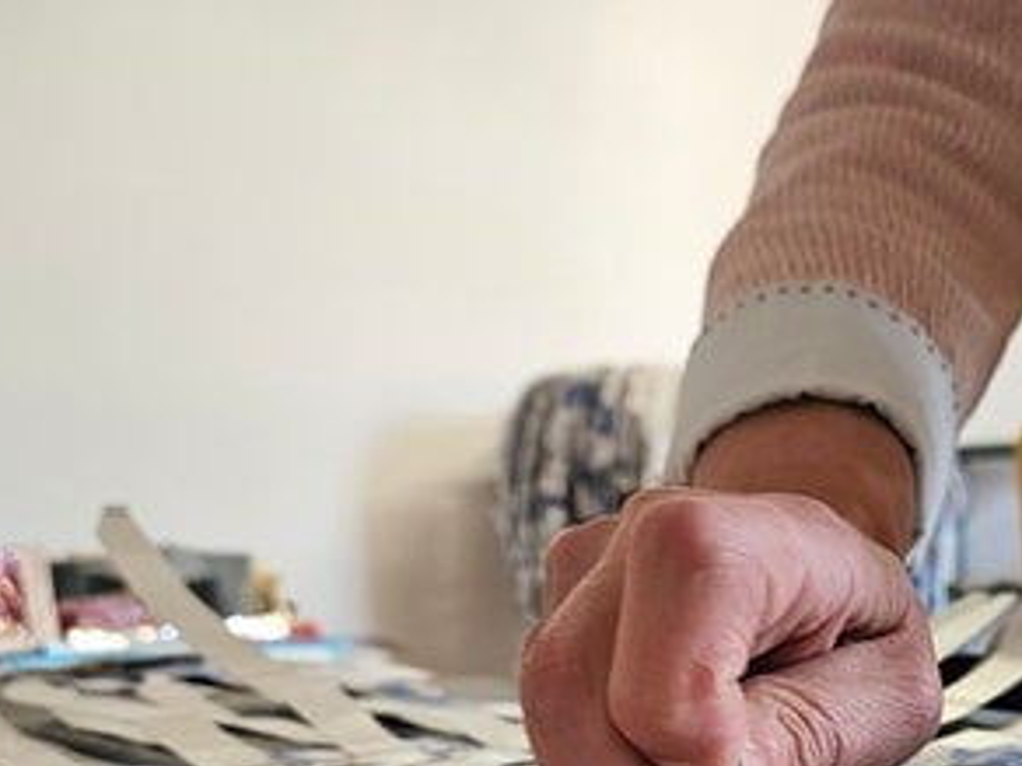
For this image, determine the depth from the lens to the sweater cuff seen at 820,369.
approximately 88.4cm
